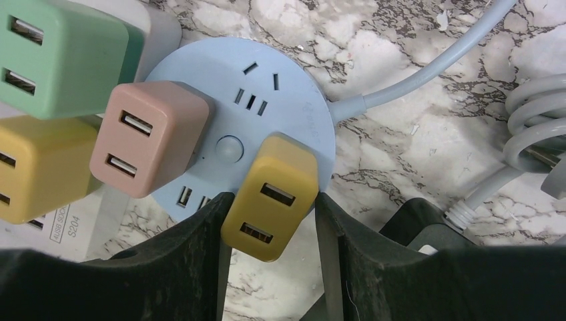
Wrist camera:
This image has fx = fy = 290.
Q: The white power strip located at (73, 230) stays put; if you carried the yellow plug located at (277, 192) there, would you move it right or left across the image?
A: left
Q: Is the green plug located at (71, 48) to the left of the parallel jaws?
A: yes
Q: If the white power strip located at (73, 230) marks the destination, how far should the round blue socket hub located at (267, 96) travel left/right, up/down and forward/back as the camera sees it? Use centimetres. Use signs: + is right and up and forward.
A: [-11.9, -7.2, 3.5]
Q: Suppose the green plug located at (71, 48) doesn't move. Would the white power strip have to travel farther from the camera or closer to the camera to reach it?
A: closer
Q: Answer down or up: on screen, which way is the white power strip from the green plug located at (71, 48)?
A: down
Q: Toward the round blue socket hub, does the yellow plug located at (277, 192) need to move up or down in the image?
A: up
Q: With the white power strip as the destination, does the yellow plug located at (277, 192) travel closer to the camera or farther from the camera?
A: farther
